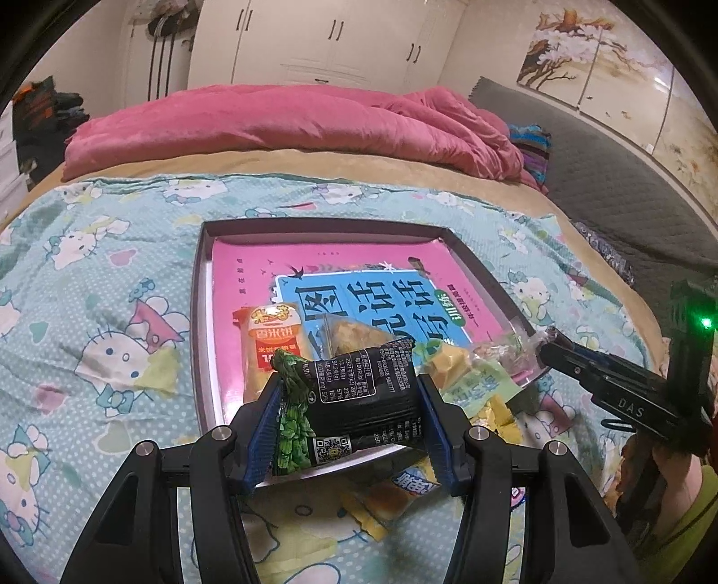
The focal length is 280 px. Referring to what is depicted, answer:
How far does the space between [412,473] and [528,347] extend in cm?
15.2

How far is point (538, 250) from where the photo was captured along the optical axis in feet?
1.604

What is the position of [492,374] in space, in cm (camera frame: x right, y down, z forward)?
(10.5, 5.0, 18.7)

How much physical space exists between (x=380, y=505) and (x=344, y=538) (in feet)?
0.104

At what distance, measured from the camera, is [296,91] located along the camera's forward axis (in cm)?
55.8

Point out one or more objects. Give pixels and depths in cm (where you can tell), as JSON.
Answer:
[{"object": "clear-wrapped pastry", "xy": [350, 335]}, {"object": "orange rice-cracker pack", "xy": [269, 346]}, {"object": "dark shallow tray", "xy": [198, 315], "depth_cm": 17.3}, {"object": "yellow packet", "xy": [382, 499], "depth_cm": 13.1}]

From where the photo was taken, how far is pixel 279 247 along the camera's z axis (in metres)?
0.271

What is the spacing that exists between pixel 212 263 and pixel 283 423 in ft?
0.597

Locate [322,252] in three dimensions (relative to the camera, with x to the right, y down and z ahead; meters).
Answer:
(-0.032, -0.058, 0.285)

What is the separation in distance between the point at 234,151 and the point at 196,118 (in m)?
0.117

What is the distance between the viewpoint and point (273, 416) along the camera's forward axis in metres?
0.090

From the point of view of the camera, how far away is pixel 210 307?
7.81 inches

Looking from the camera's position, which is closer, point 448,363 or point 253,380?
point 253,380

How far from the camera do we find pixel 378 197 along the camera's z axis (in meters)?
0.425

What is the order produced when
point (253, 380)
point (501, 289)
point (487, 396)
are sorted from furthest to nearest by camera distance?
point (501, 289)
point (487, 396)
point (253, 380)

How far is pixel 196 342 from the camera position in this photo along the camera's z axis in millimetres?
157

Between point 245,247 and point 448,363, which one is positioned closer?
point 448,363

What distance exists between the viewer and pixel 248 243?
259 mm
